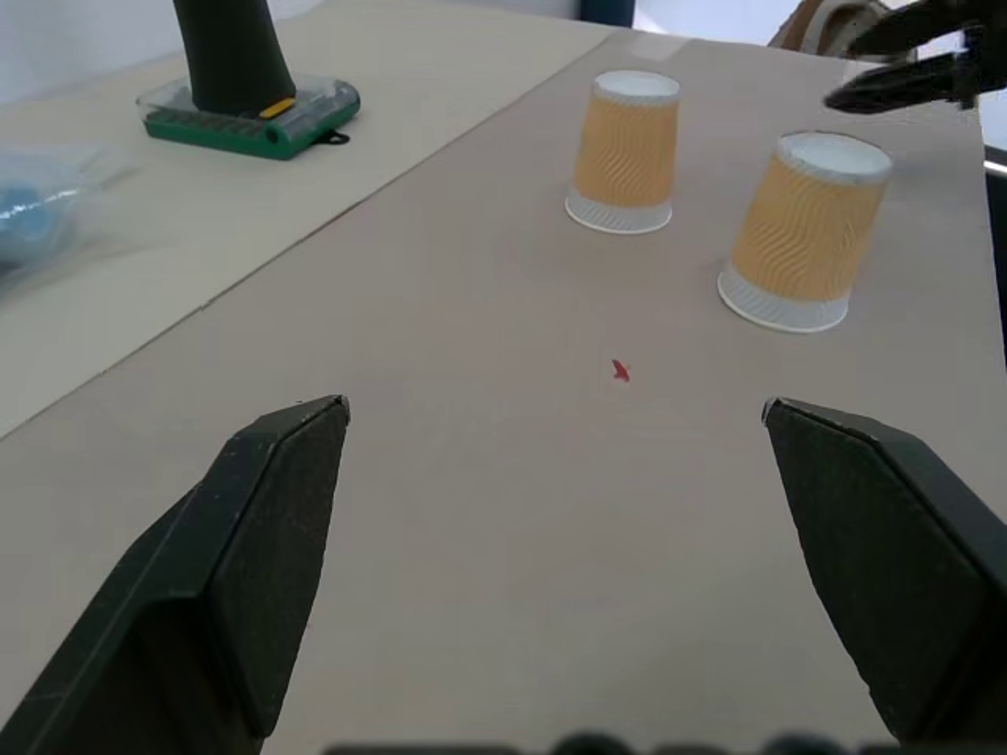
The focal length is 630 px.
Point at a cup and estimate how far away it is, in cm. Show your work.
Position in the image: (620, 192)
Endpoints: (617, 233), (629, 71)
Span in the image = √((629 - 617)² + (233 - 71)²) = 162 px
Actual span ≈ 9.6 cm
Distance from the camera = focal length · actual span / span in the image = 630 · 9.6 / 162 = 37.3 cm
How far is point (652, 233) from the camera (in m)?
0.39
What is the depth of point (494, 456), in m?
0.25
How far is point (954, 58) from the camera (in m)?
0.38
